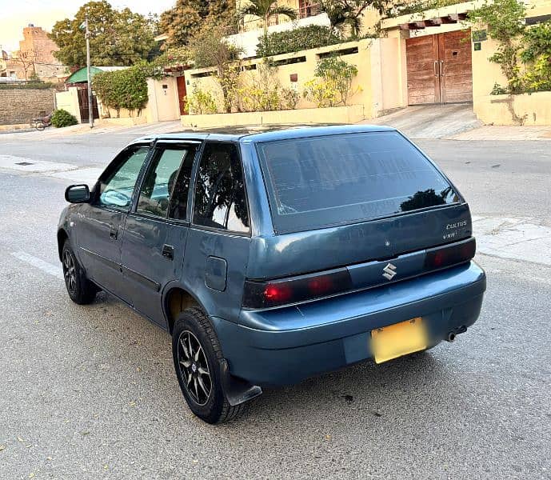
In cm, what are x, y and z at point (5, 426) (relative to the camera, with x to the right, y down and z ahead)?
(-157, 109, 366)

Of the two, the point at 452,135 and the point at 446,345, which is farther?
the point at 452,135

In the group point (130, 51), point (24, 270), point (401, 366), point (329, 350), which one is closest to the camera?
point (329, 350)

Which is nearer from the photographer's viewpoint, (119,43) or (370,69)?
(370,69)

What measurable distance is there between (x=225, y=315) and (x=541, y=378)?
199cm

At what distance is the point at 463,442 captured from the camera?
10.3 feet

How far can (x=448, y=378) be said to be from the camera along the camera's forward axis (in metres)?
3.88

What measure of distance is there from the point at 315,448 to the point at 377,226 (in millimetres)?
1192

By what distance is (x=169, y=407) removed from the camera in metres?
3.76

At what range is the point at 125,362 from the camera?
14.7 ft

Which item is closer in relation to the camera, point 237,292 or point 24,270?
point 237,292

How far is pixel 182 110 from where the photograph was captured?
38.1 m

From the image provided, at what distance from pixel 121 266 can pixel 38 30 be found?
273 feet

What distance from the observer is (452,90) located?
73.5 ft

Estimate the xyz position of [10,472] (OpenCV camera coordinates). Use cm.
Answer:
(-134, 118, 318)

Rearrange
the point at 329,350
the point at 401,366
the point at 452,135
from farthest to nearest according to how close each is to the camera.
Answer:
the point at 452,135
the point at 401,366
the point at 329,350

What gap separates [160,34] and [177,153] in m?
54.1

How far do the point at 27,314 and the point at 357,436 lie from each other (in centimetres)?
361

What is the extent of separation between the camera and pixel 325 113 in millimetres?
23188

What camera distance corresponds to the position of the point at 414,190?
3660mm

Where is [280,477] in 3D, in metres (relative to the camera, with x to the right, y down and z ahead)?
(0.02, 1.12, 2.98)

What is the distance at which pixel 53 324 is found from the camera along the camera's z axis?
5402 mm

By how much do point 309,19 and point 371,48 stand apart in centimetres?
897
